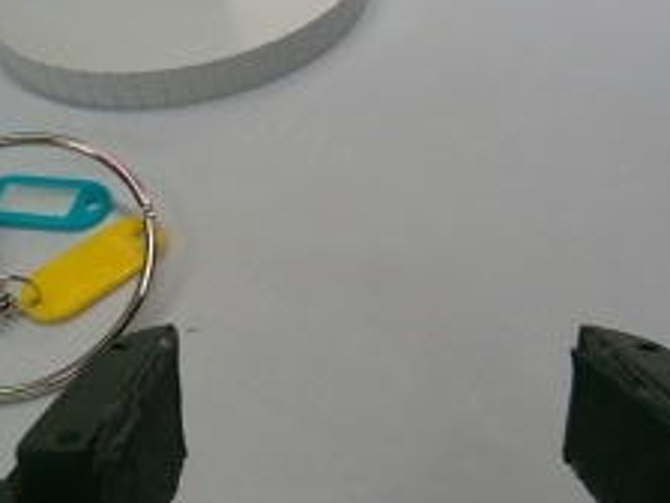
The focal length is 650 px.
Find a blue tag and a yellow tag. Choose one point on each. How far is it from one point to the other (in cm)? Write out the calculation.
Blue tag: pixel (22, 202), depth ~ 22.0 cm
Yellow tag: pixel (103, 261), depth ~ 19.8 cm
Offset in the image plane ~ 4.2 cm
Depth offset = 22.0 - 19.8 = 2.2 cm
Distance = sqrt(offset in the image plane**2 + depth offset**2) = sqrt(4.2**2 + 2.2**2) = 4.7 cm
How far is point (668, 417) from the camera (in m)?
0.072
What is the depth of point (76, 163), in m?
0.232
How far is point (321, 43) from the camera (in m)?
0.257
